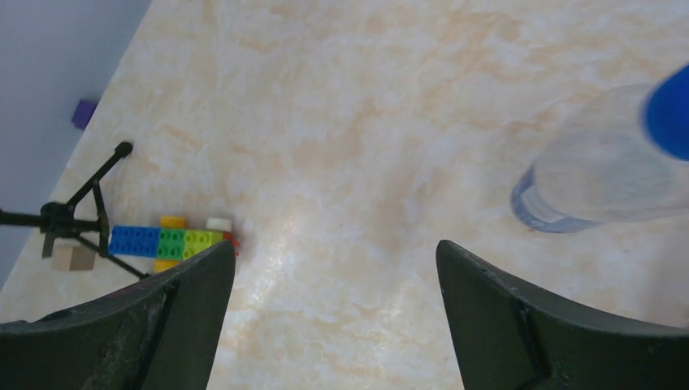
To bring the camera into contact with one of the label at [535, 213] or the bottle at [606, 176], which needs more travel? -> The label
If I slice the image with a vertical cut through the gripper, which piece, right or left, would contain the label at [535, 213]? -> Right
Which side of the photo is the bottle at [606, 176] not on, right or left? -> Left
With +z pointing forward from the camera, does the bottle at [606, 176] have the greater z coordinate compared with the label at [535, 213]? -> No
